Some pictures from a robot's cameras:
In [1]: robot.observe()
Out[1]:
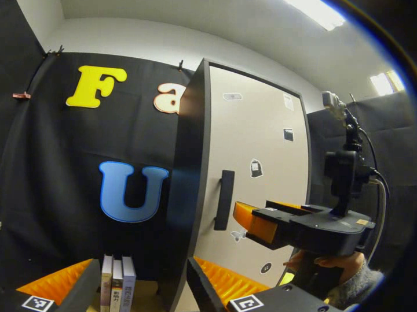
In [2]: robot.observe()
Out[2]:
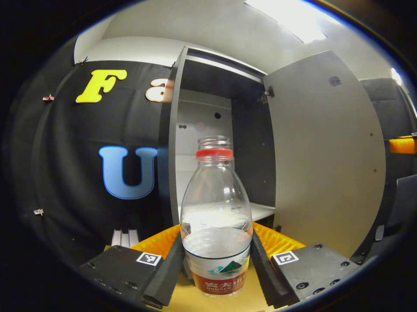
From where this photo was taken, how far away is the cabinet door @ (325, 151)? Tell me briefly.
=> Its depth is about 276 mm.
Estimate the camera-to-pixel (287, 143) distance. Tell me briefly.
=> Pixel (287, 143) sits about 404 mm away.
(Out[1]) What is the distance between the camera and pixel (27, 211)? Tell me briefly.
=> That's 479 mm.
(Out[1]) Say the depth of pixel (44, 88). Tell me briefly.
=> Maybe 583 mm.
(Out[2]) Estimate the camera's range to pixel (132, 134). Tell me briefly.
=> Its depth is about 653 mm.
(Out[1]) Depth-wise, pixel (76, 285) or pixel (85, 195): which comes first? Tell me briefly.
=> Closer: pixel (76, 285)
